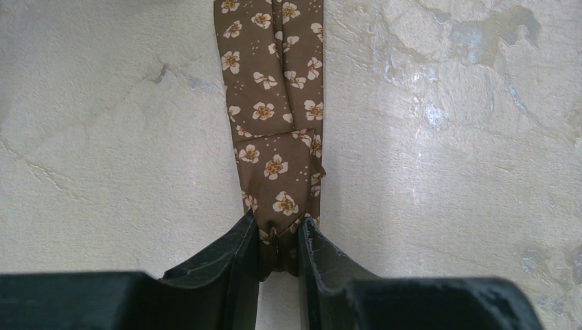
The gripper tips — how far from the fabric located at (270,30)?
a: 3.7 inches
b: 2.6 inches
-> a
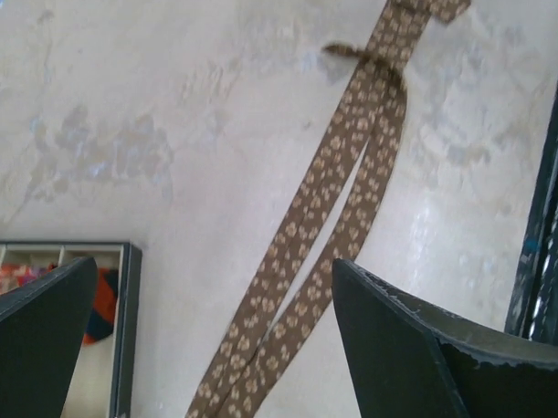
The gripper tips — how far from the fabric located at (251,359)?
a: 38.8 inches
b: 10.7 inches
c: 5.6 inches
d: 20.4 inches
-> b
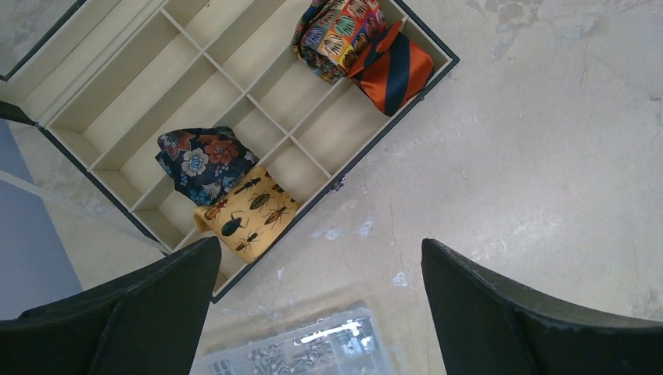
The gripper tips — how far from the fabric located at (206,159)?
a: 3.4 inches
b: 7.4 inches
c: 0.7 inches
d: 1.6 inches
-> b
